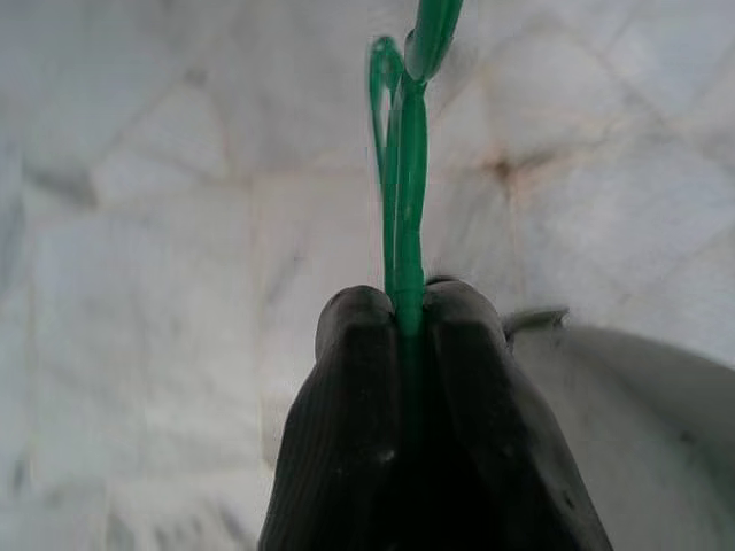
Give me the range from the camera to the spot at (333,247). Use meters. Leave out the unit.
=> 0.650
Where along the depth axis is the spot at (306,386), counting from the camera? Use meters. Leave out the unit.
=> 0.071
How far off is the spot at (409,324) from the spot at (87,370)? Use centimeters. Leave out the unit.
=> 72.1
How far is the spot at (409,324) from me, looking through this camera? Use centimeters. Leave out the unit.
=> 7.9
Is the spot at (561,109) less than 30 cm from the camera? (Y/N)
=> N
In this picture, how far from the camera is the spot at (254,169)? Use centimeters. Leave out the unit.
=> 66.0
